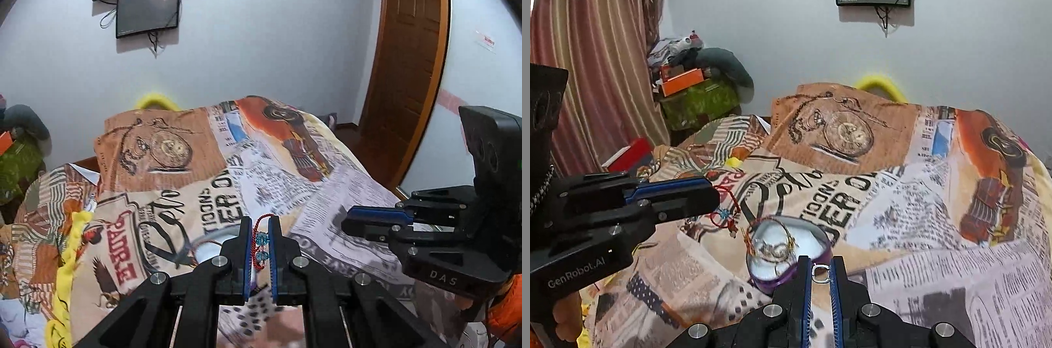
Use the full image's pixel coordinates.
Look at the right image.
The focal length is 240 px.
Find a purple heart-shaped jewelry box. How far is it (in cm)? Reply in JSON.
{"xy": [785, 247], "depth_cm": 28.7}
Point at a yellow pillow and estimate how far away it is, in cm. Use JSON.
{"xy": [880, 83], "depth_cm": 120.5}
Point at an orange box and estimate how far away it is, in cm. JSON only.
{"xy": [682, 81], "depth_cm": 118.9}
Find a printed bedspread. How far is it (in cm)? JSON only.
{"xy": [959, 266], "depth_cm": 23.7}
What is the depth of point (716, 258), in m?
0.306
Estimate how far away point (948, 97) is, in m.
1.101
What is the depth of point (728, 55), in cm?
129.5
